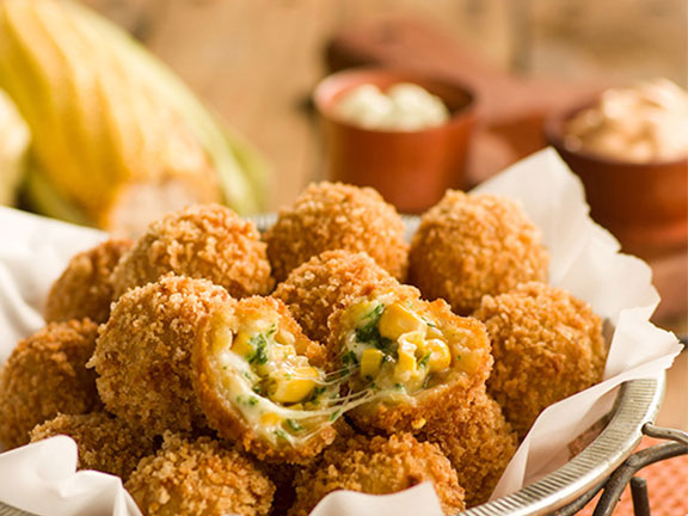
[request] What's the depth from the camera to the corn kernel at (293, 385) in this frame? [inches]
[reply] about 14.3 in
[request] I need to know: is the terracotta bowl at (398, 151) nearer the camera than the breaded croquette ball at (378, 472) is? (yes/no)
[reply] no
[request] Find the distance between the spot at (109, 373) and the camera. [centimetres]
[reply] about 38.3 cm
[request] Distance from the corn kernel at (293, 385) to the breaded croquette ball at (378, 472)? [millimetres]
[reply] about 28 mm
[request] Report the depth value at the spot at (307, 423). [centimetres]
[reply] about 36.3 cm
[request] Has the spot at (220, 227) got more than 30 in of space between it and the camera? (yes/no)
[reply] no
